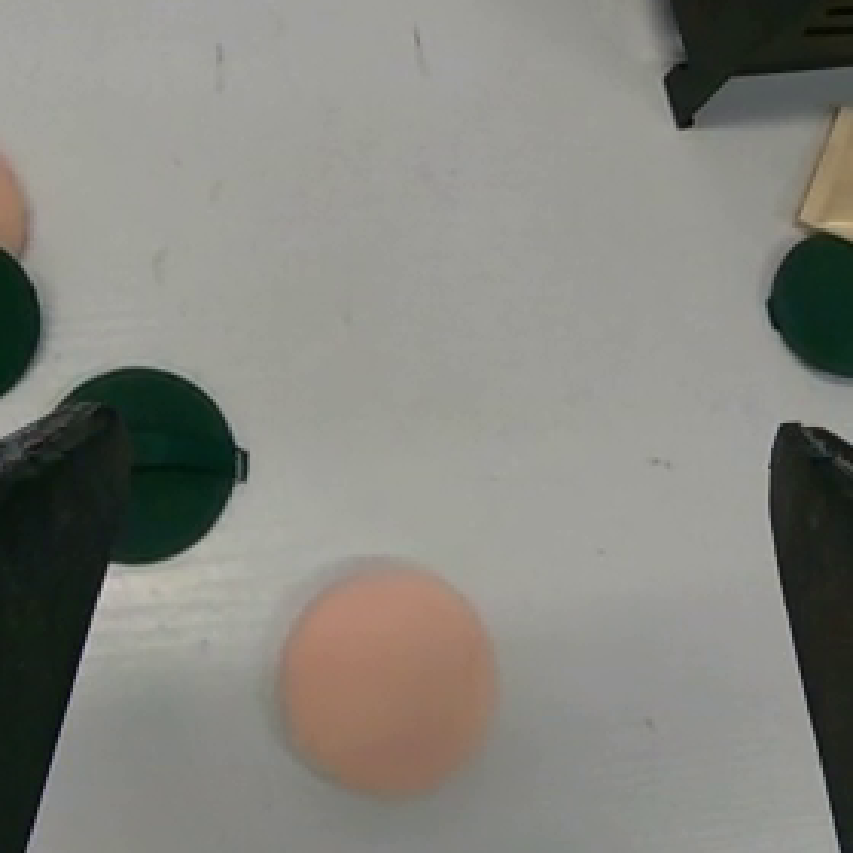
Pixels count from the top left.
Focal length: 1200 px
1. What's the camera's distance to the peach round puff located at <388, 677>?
328 millimeters.
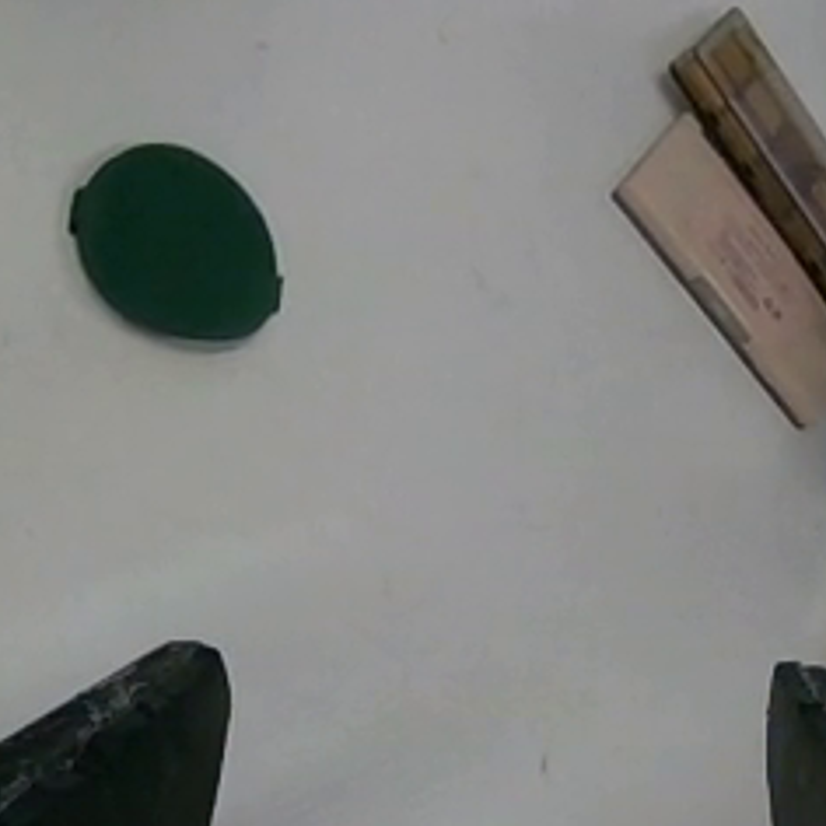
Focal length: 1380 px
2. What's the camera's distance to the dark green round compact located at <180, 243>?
339 millimeters.
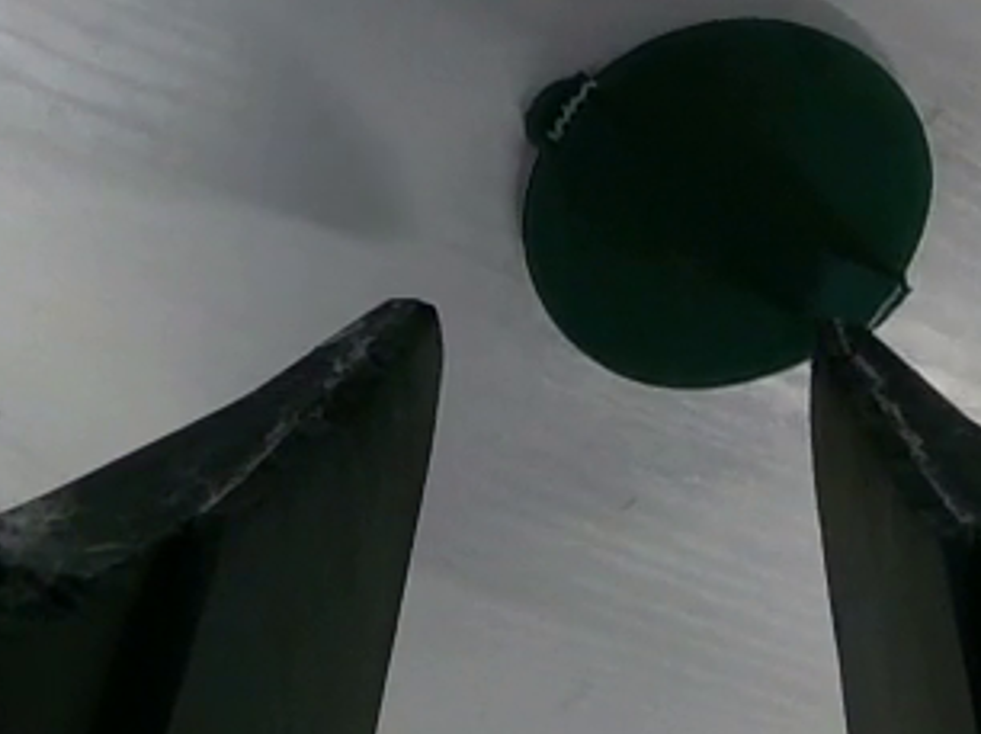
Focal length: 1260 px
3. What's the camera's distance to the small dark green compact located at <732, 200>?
159 millimeters.
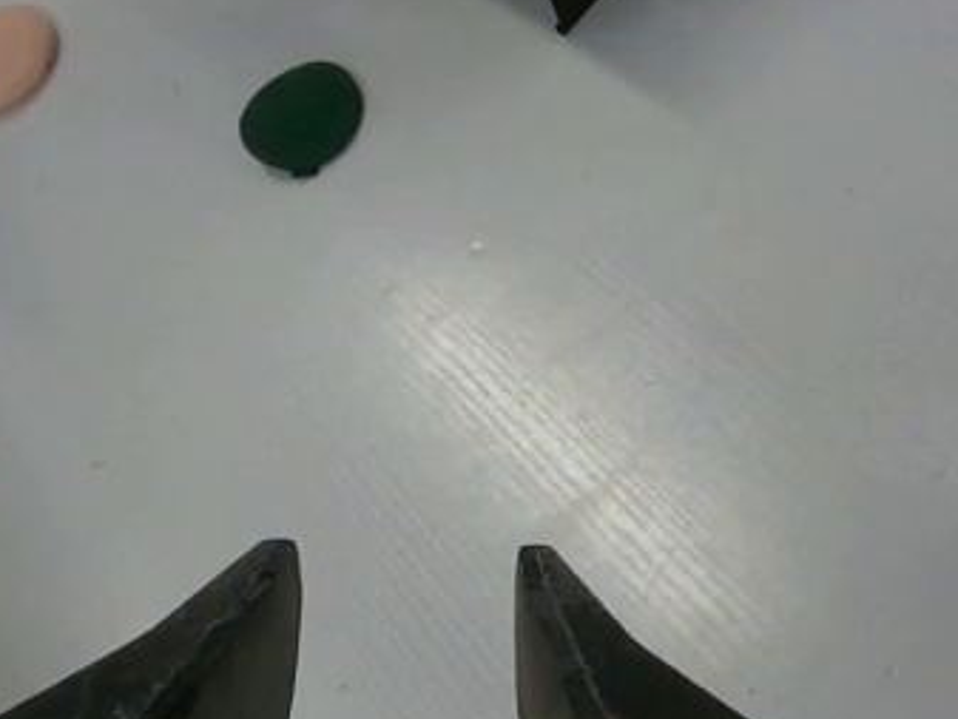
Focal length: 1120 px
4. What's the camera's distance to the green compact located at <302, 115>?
467 millimeters.
